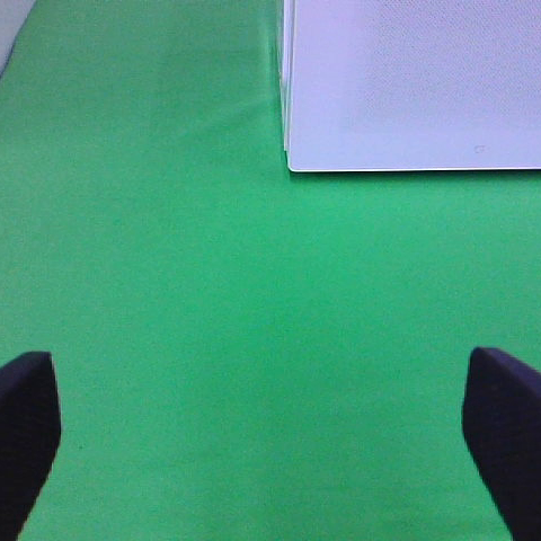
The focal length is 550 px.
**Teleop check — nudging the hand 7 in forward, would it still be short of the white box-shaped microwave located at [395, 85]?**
Yes

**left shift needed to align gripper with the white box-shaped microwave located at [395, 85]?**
No

